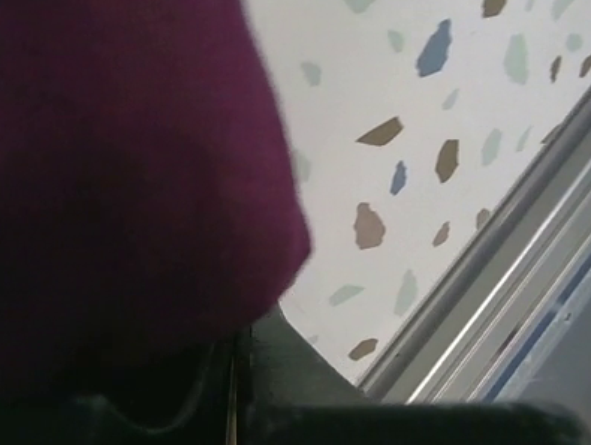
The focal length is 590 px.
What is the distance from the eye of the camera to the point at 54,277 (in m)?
0.110

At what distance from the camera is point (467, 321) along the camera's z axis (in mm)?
262

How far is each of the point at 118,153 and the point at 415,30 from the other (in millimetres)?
102

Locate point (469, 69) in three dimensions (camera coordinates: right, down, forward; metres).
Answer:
(0.058, -0.051, 0.193)

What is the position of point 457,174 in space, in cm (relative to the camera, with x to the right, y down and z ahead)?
(5.8, -1.8, 21.2)

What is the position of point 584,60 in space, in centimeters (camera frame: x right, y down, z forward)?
(11.8, -6.6, 23.7)

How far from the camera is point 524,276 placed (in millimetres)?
278

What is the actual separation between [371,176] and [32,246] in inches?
4.24

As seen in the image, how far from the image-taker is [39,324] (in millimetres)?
110

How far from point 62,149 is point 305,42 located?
70 mm

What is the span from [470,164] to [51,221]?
0.509 ft

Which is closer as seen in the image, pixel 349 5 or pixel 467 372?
pixel 349 5

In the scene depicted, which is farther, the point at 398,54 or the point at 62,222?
the point at 398,54

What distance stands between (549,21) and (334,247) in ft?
0.386

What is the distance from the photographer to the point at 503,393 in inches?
12.13

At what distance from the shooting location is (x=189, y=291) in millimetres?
119

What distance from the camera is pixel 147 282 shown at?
0.115 meters

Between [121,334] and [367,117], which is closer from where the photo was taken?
[121,334]

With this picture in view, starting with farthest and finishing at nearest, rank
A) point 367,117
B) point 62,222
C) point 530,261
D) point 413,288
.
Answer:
point 530,261
point 413,288
point 367,117
point 62,222

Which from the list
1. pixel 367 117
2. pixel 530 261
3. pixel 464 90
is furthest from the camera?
pixel 530 261

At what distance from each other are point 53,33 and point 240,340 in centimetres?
6.4

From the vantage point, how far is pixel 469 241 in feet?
0.775

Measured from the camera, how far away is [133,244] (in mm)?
114
